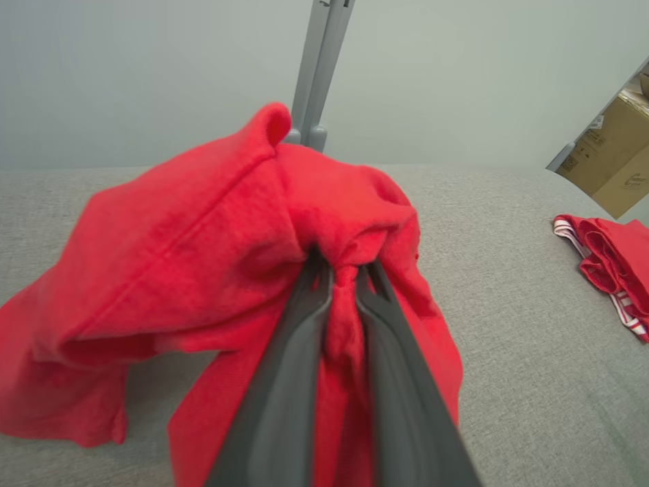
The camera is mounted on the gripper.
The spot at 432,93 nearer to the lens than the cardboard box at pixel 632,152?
yes
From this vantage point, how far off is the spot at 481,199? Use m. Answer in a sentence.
In this image, the depth of the spot at 481,199 is roughly 0.393 m.
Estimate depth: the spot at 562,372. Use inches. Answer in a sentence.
The spot at 562,372 sits 10.3 in from the camera.
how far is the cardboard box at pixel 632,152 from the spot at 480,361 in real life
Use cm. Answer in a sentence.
The spot at 480,361 and the cardboard box at pixel 632,152 are 100.0 cm apart.
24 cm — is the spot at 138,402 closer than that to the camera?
yes
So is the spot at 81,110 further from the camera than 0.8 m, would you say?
no
